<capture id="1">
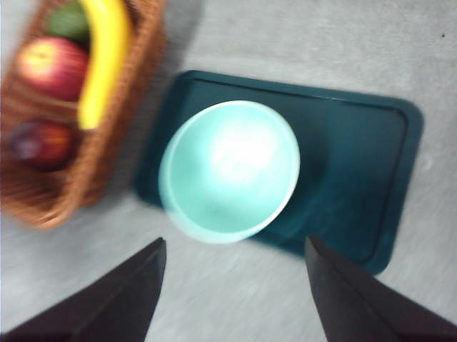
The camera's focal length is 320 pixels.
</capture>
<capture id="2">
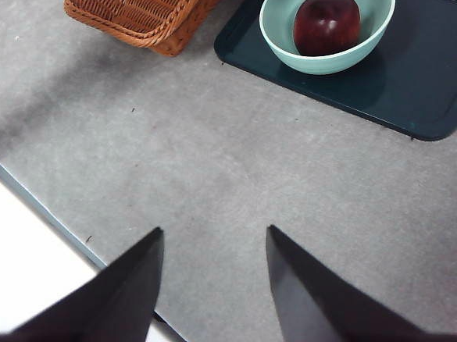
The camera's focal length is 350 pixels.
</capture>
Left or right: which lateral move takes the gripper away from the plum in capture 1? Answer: Right.
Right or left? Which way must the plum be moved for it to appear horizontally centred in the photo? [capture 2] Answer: Left.
